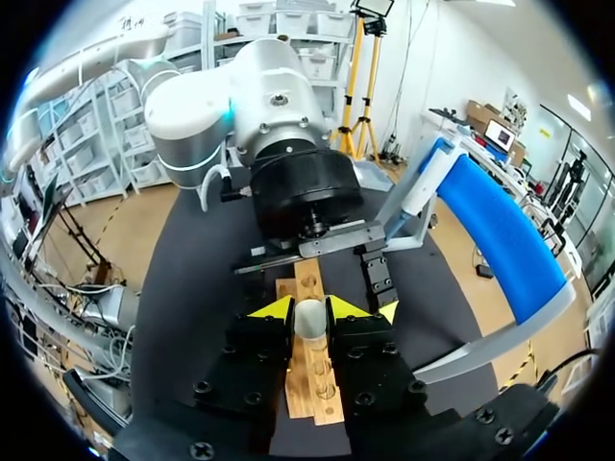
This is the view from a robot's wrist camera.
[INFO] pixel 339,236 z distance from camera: 15.9 cm
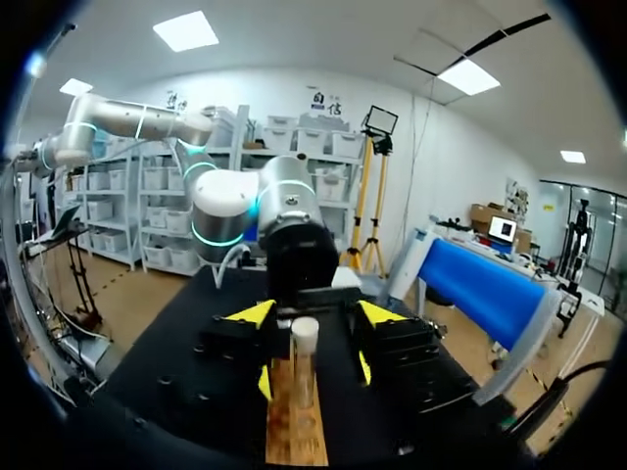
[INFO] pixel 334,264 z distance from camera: 19.0 cm
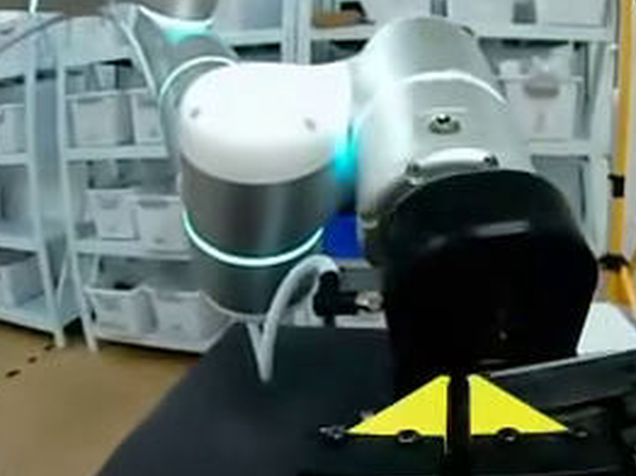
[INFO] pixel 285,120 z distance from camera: 27.5 cm
